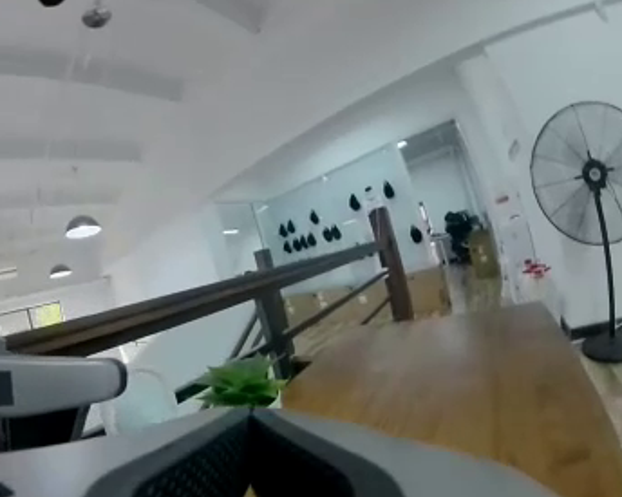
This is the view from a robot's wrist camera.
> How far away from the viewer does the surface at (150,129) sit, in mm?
3508
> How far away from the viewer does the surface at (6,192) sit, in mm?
2716
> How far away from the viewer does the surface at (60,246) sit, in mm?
4638
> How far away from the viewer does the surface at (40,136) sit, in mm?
2435
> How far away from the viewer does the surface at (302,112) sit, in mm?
2502
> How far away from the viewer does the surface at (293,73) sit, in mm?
2498
